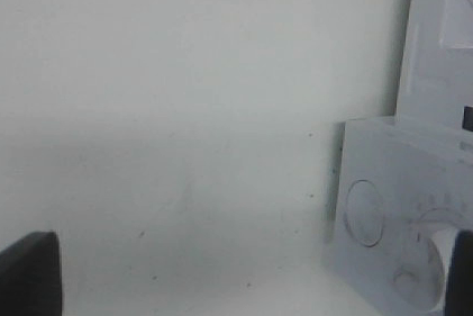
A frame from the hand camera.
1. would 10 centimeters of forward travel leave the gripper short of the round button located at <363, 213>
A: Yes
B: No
A
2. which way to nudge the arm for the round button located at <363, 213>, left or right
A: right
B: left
A
